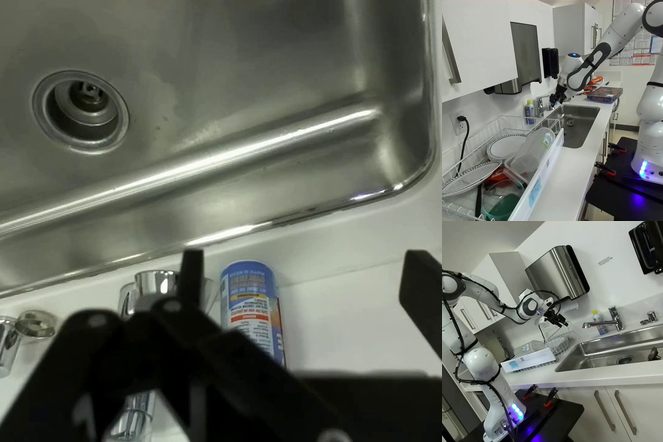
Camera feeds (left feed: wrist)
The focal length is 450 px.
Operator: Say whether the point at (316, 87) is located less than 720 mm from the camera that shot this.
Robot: yes
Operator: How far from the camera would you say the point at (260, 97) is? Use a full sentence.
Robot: In this image, the depth of the point at (260, 97) is roughly 530 mm.
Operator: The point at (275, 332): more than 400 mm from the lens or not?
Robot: yes
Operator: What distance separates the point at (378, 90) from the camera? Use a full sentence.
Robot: The range from the camera to the point at (378, 90) is 500 mm.
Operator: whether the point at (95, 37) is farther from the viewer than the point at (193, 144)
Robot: no
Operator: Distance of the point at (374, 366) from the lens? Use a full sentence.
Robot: The camera is separated from the point at (374, 366) by 471 mm.
